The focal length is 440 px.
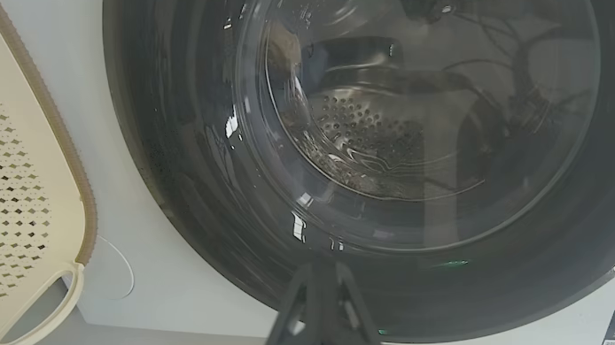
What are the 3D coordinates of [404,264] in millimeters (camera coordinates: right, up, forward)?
(90, -86, 391)

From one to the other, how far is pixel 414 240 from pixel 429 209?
0.034 metres

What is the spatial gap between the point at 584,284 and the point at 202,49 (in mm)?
362

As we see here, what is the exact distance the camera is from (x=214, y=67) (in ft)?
1.148

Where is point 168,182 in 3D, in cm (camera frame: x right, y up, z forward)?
(-11.8, -0.9, 37.8)

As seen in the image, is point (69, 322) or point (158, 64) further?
point (69, 322)

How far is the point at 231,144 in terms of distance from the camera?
37.8 centimetres

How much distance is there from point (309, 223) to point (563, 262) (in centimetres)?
22.2

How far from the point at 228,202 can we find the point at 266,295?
101mm

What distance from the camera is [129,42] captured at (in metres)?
0.337

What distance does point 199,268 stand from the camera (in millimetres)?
478

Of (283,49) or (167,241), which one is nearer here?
(283,49)

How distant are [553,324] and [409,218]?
19.1 centimetres

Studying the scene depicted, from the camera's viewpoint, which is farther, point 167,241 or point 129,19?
point 167,241

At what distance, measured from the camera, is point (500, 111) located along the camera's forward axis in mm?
333

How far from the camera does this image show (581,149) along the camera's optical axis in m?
0.320

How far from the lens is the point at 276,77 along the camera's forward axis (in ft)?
1.215

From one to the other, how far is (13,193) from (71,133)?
0.291 ft

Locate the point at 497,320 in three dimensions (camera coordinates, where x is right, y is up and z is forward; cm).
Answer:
(17.3, -13.5, 37.4)

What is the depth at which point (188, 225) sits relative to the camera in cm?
39.0

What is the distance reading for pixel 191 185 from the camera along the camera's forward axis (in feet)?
1.225
